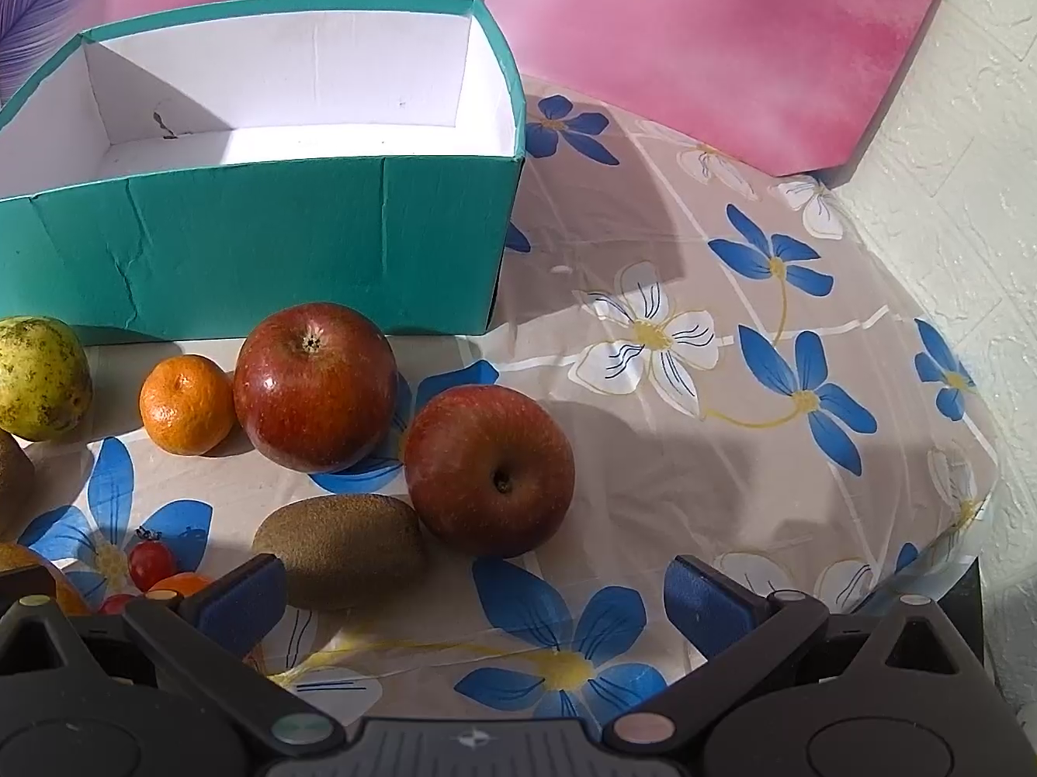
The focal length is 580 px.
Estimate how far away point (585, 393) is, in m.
0.28
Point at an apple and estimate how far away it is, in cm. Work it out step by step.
Position in the image: (490, 471)
Edge pixels: (404, 471), (575, 471)
Size in the image = 575 - 404 = 171 px
Actual size ≈ 6.4 cm
Depth = focal length × actual size / size in the image = 580 × 6.4 / 171 = 21.7 cm
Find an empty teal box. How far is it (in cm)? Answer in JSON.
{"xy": [231, 248], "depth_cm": 21.4}
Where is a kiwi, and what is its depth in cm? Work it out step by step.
Position in the image: (341, 550)
Edge pixels: (332, 495), (347, 609)
Size in the image = √((347 - 332)² + (609 - 495)²) = 115 px
Actual size ≈ 4.3 cm
Depth = focal length × actual size / size in the image = 580 × 4.3 / 115 = 21.7 cm
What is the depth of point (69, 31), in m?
0.29
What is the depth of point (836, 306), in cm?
35.1
